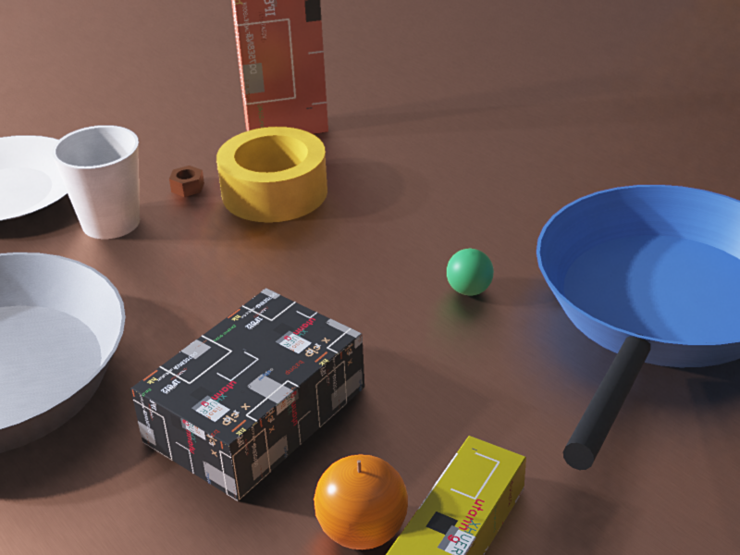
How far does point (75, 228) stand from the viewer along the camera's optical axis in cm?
111.2

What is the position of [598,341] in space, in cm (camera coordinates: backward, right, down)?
(-93.6, 19.6, 5.5)

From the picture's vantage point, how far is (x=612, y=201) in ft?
3.46

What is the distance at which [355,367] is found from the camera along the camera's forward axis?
0.88 metres

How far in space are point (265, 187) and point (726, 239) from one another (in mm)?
449

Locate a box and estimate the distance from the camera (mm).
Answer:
[250, 391], 821 mm

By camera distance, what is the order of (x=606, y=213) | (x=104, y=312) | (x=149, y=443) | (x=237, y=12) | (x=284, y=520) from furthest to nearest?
(x=237, y=12), (x=606, y=213), (x=104, y=312), (x=149, y=443), (x=284, y=520)

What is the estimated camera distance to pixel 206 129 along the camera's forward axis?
126.8 cm

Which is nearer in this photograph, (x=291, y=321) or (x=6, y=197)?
(x=291, y=321)

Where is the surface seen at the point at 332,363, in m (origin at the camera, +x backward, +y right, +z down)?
(-0.851, -0.029, 0.067)

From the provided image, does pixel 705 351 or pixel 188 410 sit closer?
pixel 188 410

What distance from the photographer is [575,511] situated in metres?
0.79

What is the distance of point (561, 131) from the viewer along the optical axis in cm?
123.8

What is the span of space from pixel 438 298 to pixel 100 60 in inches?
26.30

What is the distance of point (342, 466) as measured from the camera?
0.76m

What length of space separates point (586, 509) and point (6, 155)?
763mm

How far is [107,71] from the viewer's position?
4.593ft

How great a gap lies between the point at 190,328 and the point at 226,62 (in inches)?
21.32
